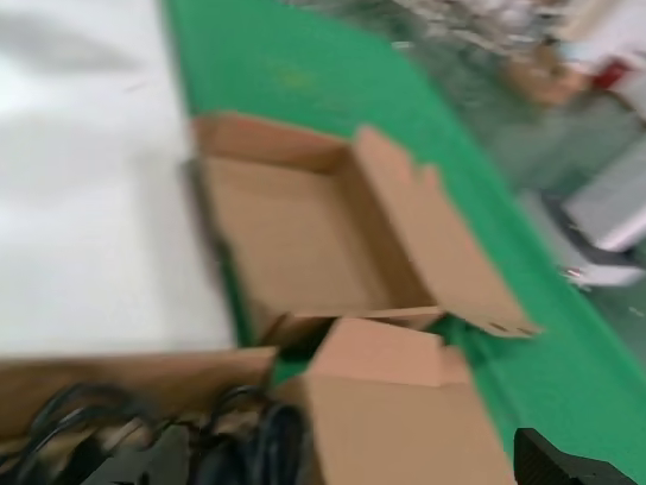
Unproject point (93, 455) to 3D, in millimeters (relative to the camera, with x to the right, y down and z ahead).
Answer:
(-133, 123, 264)

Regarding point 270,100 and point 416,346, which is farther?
point 270,100

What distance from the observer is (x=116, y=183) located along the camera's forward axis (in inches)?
16.83

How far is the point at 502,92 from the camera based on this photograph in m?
4.587

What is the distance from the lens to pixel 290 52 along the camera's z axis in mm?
787

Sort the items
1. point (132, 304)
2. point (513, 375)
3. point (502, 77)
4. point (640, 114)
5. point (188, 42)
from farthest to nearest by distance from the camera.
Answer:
point (640, 114) > point (502, 77) > point (188, 42) > point (513, 375) > point (132, 304)

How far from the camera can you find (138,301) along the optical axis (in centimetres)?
36.3

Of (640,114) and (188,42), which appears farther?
(640,114)

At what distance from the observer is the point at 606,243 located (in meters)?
2.305

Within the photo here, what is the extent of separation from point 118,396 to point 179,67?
0.461 metres

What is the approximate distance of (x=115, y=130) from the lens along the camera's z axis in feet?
1.544

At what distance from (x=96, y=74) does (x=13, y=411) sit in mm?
389

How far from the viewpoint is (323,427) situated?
323 mm

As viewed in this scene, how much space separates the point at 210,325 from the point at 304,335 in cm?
7.8

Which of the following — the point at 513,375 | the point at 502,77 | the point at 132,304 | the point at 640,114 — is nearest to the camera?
the point at 132,304

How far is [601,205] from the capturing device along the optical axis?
2.276 meters

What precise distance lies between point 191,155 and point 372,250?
0.739 ft

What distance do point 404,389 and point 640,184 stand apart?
2.244m

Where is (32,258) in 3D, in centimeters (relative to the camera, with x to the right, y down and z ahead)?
(-21.9, 1.2, 34.4)

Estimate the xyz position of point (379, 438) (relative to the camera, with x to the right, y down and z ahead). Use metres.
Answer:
(0.044, 0.152, 0.361)

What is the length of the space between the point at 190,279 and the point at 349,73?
59.6 centimetres

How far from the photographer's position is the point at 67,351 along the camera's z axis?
315 millimetres

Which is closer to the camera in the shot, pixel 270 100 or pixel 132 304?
pixel 132 304
